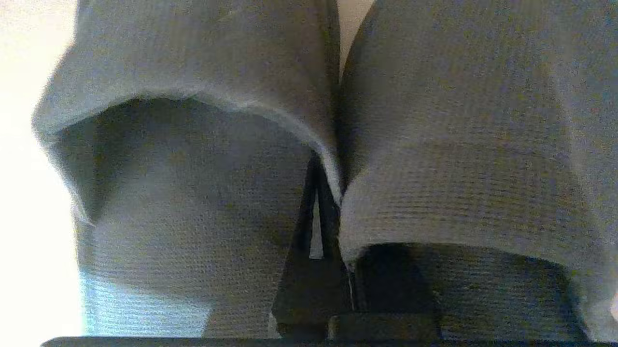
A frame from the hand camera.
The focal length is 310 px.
1. What distance is there between the point at [279, 187] and the point at [244, 179]?
a) 1.6 cm
b) 3.0 cm
a) 1.6 cm
2. I want to know how far the point at [245, 178] is from the camera.
a) 4.0 cm
b) 23.8 cm
c) 7.2 cm
d) 13.1 cm
d) 13.1 cm
3. Estimate depth: the point at [279, 187].
a) 13.0 cm
b) 22.8 cm
a) 13.0 cm
